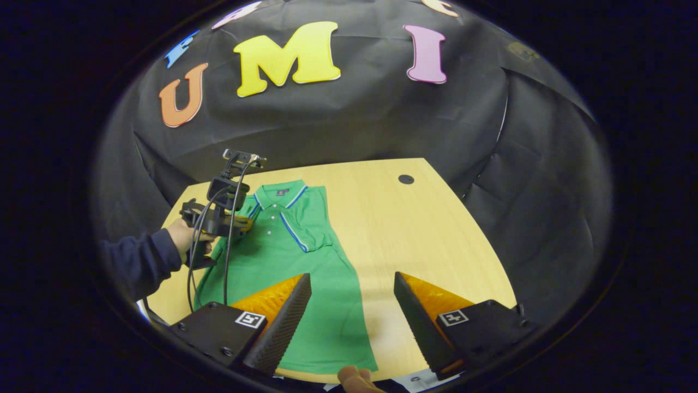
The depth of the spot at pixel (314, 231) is 0.405 metres.
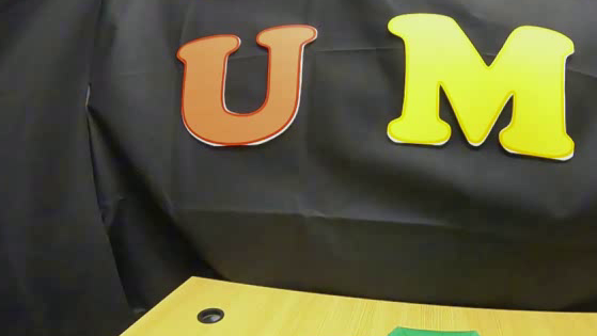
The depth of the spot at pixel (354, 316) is 0.538 metres.
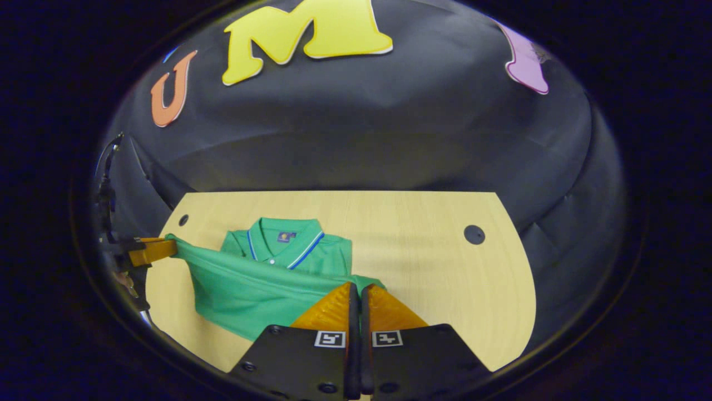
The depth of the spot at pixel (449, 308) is 0.226 metres.
